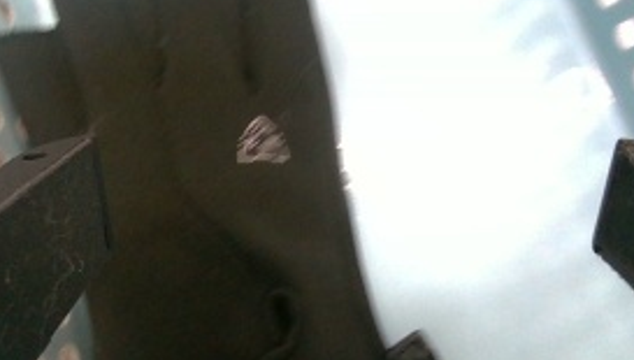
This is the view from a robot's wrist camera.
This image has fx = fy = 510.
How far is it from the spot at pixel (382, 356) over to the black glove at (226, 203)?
about 6.0 centimeters
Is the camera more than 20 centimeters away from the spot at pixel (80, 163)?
no
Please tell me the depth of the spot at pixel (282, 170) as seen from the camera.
about 14.4 centimeters
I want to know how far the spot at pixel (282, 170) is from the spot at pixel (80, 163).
about 7.1 centimeters
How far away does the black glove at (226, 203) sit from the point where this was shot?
about 13.6 centimeters
